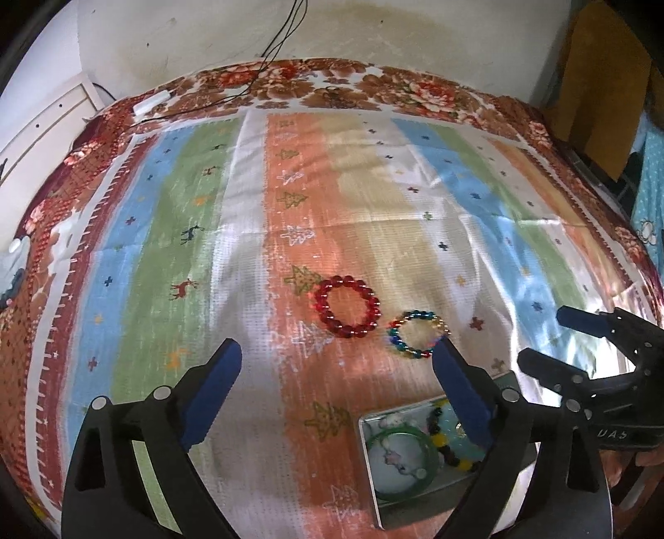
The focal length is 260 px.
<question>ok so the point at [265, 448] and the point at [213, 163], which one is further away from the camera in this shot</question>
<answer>the point at [213, 163]</answer>
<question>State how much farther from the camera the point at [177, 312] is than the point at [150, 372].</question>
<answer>0.04 metres</answer>
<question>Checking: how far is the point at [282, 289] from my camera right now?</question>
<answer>0.27 metres</answer>
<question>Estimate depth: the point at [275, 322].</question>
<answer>0.25 metres</answer>
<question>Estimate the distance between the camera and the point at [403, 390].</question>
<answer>0.22 metres</answer>
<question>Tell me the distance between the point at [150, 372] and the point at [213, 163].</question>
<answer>0.36 metres</answer>
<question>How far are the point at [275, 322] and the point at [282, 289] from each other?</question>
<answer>0.04 metres</answer>
